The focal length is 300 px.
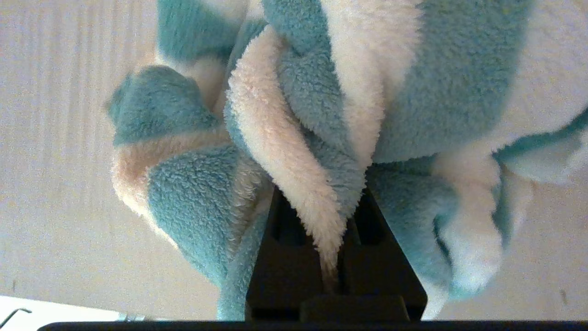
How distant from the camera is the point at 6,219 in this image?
0.23 metres

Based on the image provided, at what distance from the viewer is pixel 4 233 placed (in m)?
0.23

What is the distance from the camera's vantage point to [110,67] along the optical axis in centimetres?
19.7

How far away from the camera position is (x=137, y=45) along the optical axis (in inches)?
7.54

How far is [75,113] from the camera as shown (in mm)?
204
